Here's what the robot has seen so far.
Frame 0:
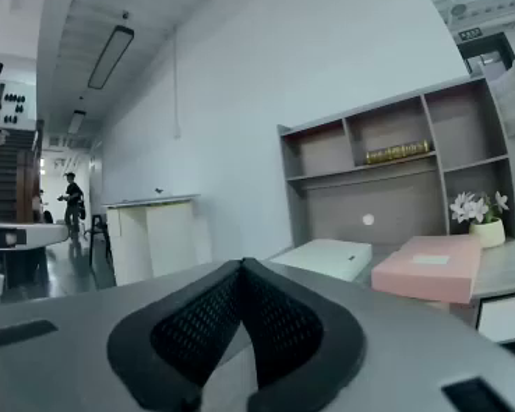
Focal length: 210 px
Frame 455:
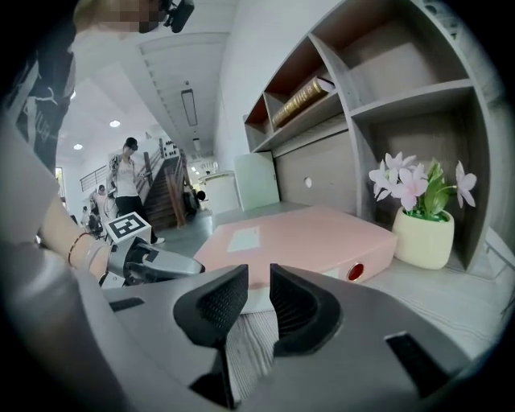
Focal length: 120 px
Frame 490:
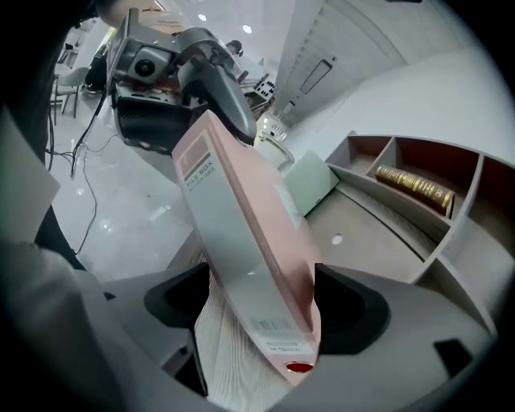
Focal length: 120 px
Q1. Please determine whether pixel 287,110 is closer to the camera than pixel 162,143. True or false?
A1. false

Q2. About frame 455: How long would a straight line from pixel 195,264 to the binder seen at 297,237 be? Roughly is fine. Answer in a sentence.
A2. The distance of pixel 195,264 from the binder seen at 297,237 is about 0.16 m.

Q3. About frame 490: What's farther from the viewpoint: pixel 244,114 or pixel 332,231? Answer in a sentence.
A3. Of pixel 244,114 and pixel 332,231, the one with the larger depth is pixel 332,231.

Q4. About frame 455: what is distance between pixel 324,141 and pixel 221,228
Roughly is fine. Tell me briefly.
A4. Between pixel 324,141 and pixel 221,228, the distance is 0.46 m.

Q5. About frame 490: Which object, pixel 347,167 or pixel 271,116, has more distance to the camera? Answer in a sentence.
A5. Of pixel 347,167 and pixel 271,116, the more distant from the viewpoint is pixel 271,116.

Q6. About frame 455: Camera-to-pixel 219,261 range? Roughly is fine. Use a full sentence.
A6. The distance from the camera to pixel 219,261 comes out to 0.16 m.

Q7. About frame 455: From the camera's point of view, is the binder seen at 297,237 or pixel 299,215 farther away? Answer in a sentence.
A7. Between pixel 299,215 and the binder seen at 297,237, the more distant from the lens is pixel 299,215.

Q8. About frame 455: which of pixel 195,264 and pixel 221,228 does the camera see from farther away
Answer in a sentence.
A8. Given pixel 195,264 and pixel 221,228, the farther one from the lens is pixel 221,228.

